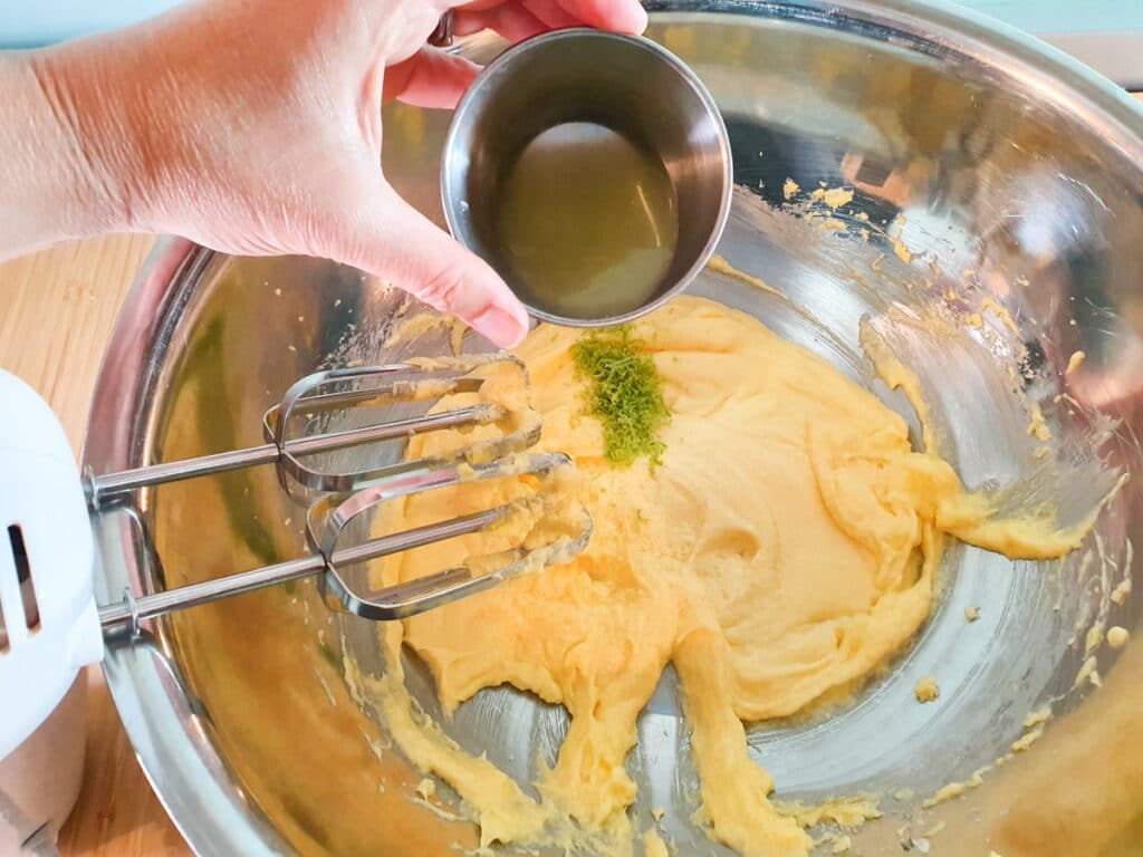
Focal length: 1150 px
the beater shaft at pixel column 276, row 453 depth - 35.1 cm.
